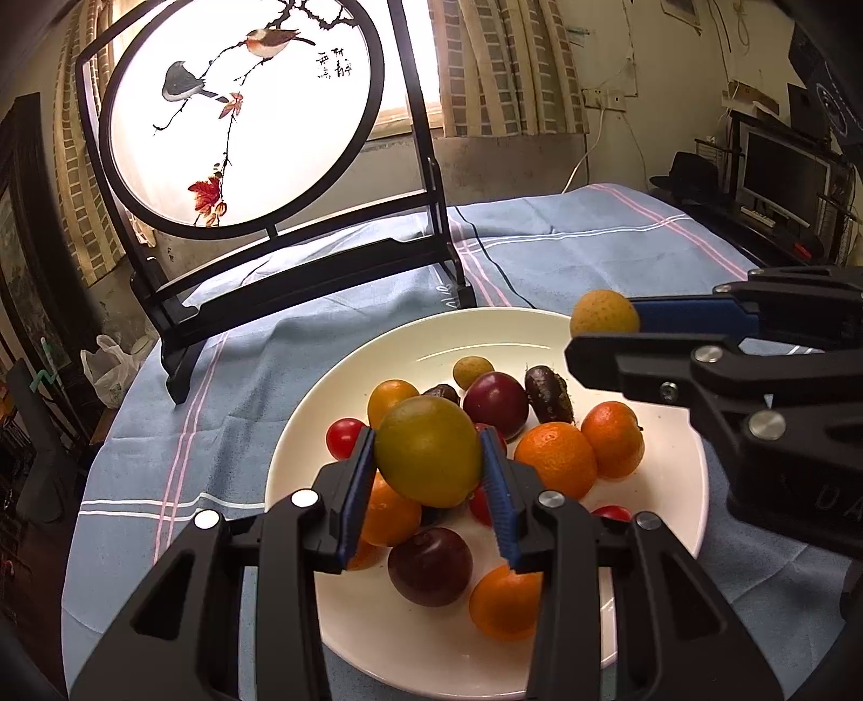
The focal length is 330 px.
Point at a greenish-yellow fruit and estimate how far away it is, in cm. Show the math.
Position in the image: (426, 441)
Opposite edges: (410, 498), (450, 401)
Size in pixels = √((450 - 410)² + (498 - 401)²) = 105 px
Real size ≈ 3.5 cm
Depth = focal length × real size / size in pixels = 330 × 3.5 / 105 = 11.0 cm
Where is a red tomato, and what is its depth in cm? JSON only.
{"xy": [343, 434], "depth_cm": 19.1}
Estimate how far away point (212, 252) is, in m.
0.912
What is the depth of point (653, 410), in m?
0.171
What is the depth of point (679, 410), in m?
0.153
